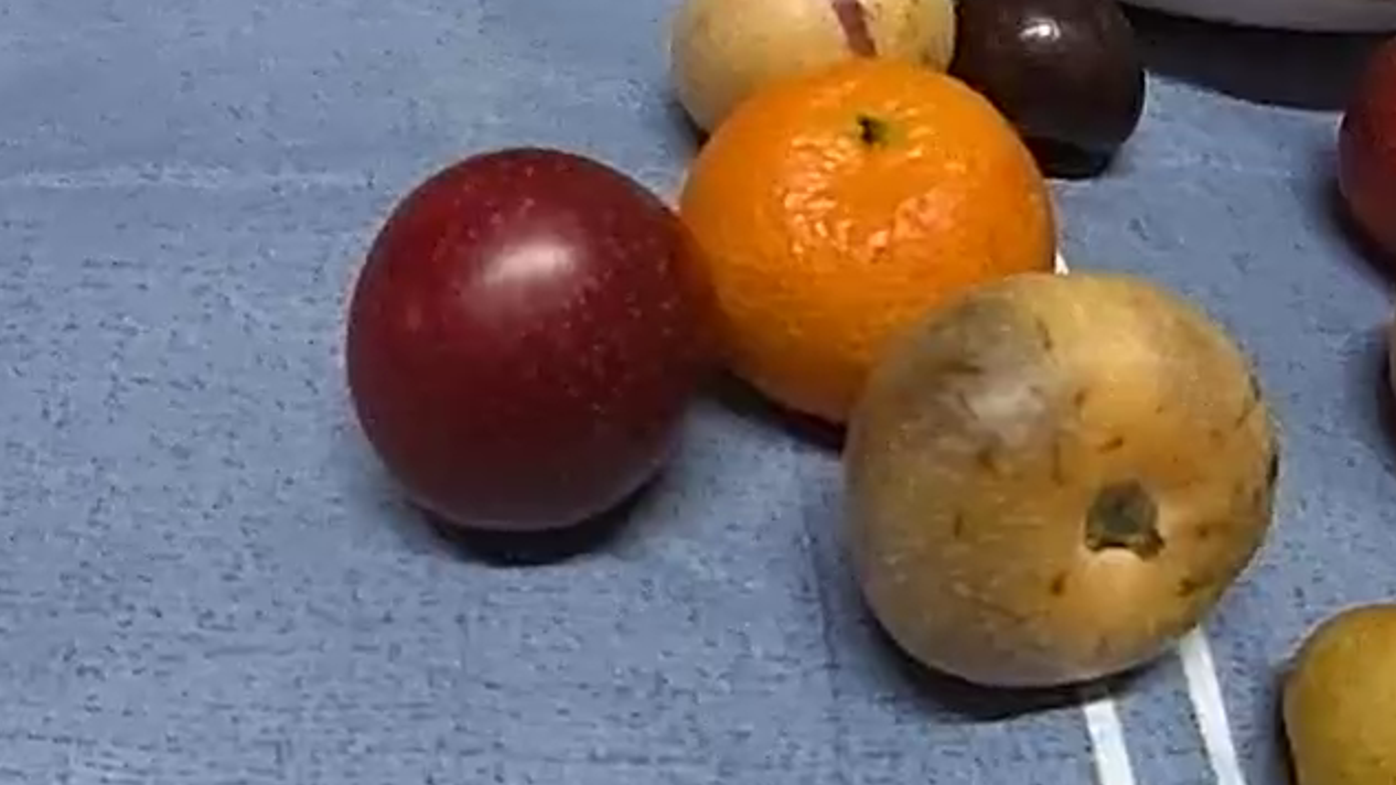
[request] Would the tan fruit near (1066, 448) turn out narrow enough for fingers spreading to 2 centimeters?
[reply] Nope
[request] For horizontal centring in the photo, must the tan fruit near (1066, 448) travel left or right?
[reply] left
